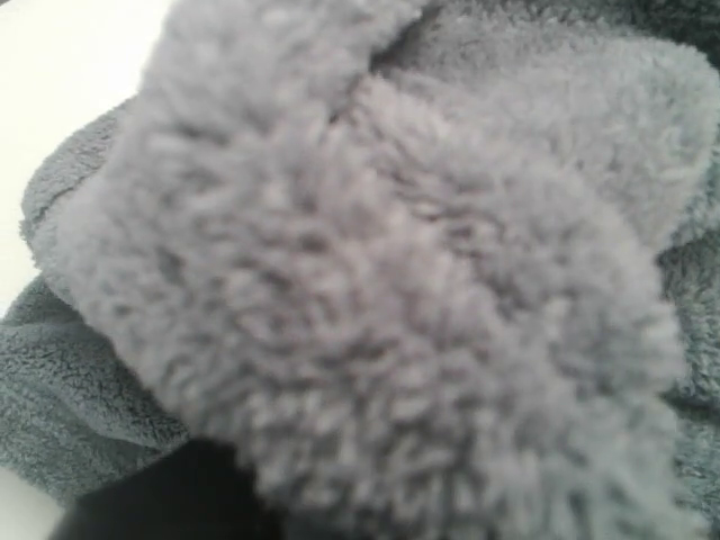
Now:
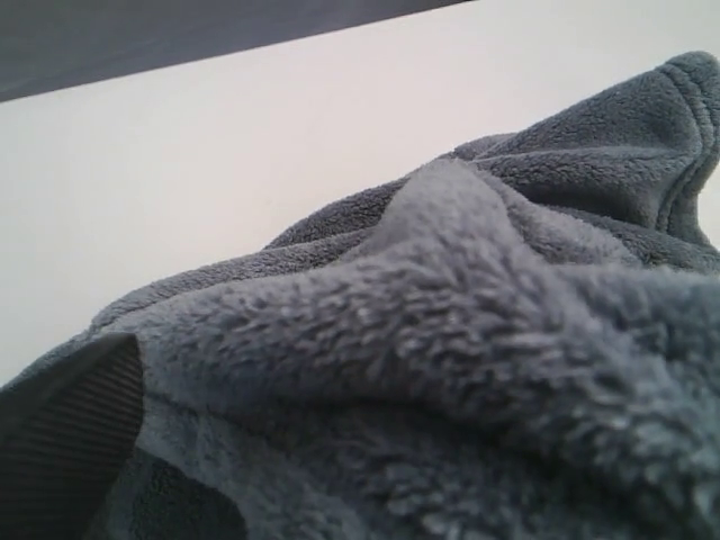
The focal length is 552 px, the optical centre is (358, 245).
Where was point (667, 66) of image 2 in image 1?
out of view
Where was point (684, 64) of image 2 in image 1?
out of view
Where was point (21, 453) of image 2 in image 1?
on the gripper
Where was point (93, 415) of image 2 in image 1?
on the gripper
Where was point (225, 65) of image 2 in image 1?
out of view
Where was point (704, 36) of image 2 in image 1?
out of view
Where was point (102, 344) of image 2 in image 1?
on the gripper
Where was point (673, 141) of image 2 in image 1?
out of view
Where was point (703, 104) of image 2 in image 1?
out of view
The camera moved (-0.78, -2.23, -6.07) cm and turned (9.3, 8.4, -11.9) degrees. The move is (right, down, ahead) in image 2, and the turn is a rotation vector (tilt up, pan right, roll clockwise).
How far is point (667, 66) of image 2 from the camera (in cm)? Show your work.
Match in image 1: out of view, so can't triangulate
Depth by eye ~ 24.6 cm
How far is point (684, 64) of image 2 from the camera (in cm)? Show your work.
Match in image 1: out of view, so can't triangulate
Depth by eye ~ 24.2 cm
